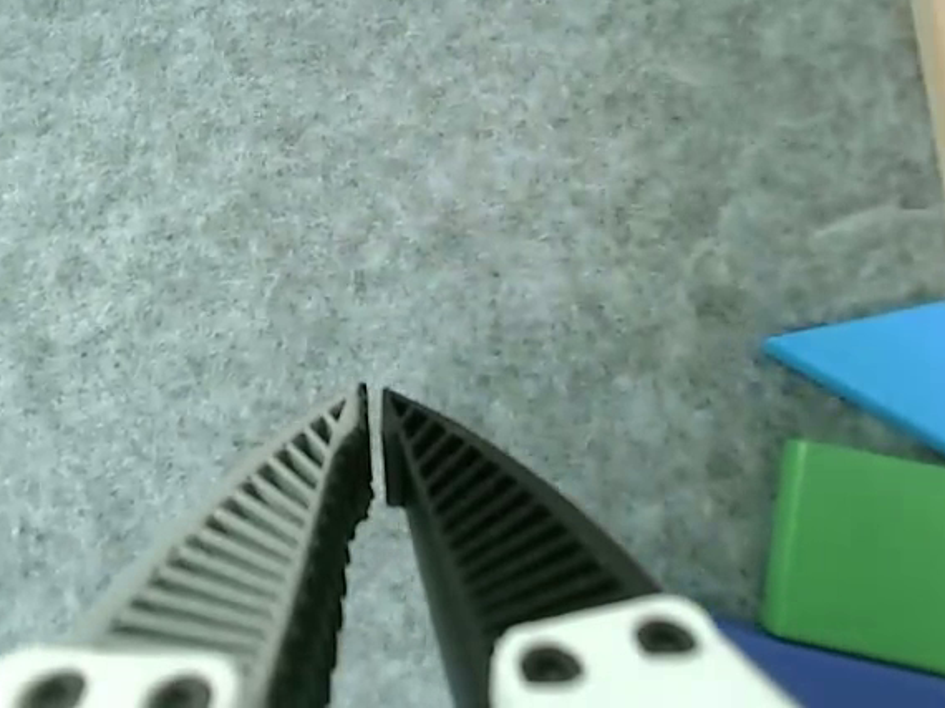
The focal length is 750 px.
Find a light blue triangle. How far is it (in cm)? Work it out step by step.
Location: (899, 375)
Endpoints: (869, 412), (929, 304)
Size in pixels = √((929 - 869)² + (412 - 304)²) = 124 px
True size ≈ 2.3 cm
Depth = focal length · true size / size in pixels = 750 · 2.3 / 124 = 13.9 cm
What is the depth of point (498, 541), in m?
0.093
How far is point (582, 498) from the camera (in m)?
0.148
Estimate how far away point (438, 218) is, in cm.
16.5
